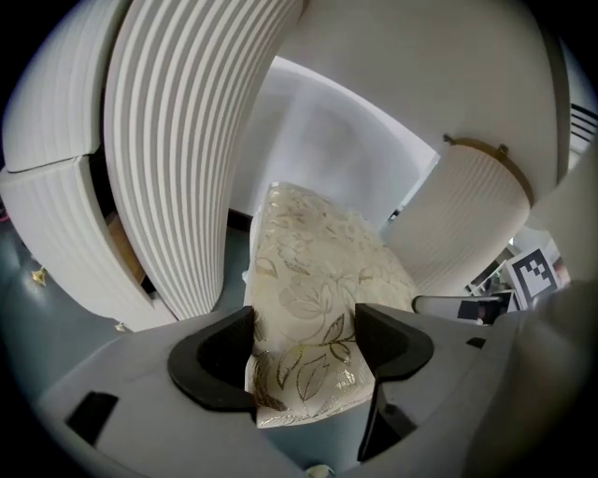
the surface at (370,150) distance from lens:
0.417 m
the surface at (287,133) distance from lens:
0.384 m
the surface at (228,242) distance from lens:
0.622 m
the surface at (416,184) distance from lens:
0.473 m
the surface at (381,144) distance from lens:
0.400 m
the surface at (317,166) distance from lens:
0.453 m
